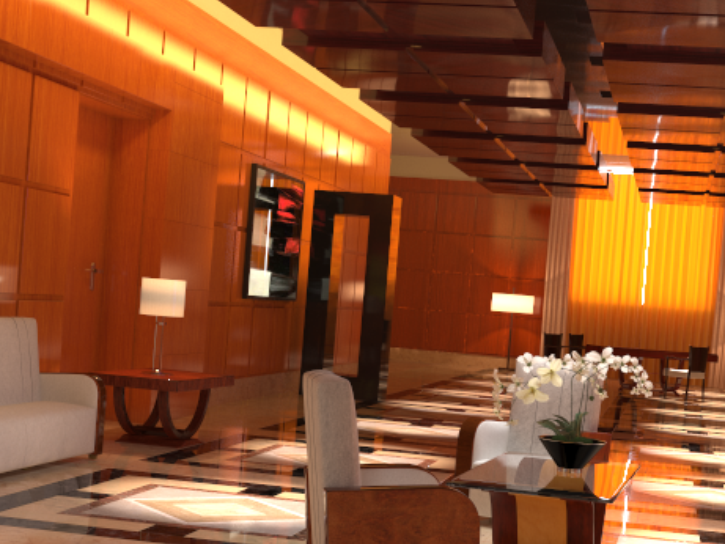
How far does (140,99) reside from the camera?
11703mm

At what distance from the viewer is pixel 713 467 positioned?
12043 mm

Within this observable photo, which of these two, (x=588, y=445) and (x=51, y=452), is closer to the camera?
(x=588, y=445)

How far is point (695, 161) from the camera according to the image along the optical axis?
57.3 feet

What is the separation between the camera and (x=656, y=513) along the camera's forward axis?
8.95 m

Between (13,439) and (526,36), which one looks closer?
(13,439)

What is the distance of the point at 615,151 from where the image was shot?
2472 centimetres

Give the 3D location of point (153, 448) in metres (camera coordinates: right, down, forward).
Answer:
(-1.56, 1.32, 10.43)

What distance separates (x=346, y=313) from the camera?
19834mm

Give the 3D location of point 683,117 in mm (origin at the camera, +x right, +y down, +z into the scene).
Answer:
(3187, -1537, 13804)

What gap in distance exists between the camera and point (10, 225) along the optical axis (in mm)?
9798

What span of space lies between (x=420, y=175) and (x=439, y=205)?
29.0 inches

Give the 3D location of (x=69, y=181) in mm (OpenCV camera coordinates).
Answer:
(-2208, -679, 10683)

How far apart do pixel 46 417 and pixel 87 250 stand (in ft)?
11.2

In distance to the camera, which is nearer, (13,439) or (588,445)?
(588,445)

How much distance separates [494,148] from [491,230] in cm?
1024

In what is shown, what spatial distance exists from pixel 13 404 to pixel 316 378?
4310 millimetres

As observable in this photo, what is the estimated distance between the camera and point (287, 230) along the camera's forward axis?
53.7 ft

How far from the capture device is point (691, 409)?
19.8 meters

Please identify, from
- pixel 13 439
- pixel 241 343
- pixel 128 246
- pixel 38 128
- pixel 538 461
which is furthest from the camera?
pixel 241 343

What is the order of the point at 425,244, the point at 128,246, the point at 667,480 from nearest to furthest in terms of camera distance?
the point at 667,480, the point at 128,246, the point at 425,244

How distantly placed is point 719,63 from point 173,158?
4.73 m

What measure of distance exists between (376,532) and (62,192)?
6.34 m
